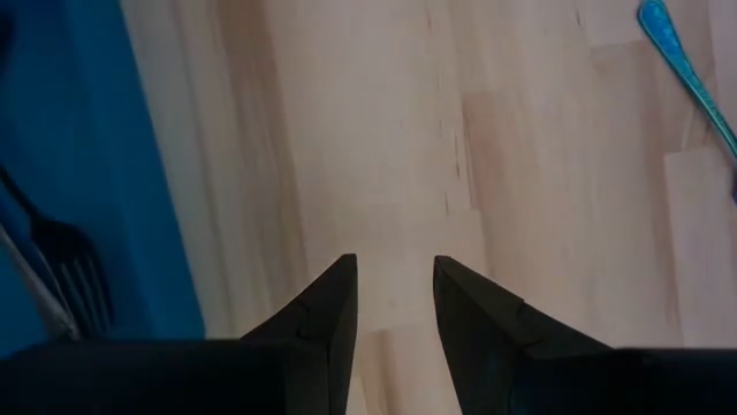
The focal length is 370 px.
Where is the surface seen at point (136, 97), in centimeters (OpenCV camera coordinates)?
(-13.2, -6.4, 20.8)

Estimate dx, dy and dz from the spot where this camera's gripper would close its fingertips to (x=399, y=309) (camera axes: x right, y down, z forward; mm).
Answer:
(7, 43, 125)

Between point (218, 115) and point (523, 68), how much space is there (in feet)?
0.626

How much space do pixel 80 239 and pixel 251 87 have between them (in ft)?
0.424

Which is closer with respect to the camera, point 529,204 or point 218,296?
point 218,296

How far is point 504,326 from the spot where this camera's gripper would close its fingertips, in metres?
0.045

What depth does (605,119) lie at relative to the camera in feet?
0.809

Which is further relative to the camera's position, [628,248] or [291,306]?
[628,248]

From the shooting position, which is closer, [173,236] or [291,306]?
[291,306]

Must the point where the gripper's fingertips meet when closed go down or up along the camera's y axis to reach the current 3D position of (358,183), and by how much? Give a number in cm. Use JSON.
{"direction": "up", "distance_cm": 3.6}

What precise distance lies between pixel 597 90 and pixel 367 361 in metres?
0.231

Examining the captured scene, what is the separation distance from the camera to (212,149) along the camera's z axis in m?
0.215

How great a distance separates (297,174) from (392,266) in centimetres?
8.1

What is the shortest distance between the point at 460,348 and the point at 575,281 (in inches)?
7.87

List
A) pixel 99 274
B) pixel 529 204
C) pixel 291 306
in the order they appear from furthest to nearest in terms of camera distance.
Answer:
pixel 529 204, pixel 99 274, pixel 291 306

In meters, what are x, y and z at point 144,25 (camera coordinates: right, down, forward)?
(-0.127, -0.104, 0.207)

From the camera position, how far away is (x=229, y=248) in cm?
21.9

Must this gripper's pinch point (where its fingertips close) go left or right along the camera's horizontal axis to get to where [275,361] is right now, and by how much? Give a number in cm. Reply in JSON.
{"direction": "left", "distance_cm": 1.9}

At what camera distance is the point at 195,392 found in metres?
0.036

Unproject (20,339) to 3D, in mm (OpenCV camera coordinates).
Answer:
(-196, 71, 206)

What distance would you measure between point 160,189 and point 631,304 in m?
0.315

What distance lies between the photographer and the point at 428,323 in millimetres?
238

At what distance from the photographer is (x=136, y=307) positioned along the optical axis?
0.214 metres

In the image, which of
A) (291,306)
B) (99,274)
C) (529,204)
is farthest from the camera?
(529,204)

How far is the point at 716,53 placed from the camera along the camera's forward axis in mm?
254

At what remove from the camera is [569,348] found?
5.9cm

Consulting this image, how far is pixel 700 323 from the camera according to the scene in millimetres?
265
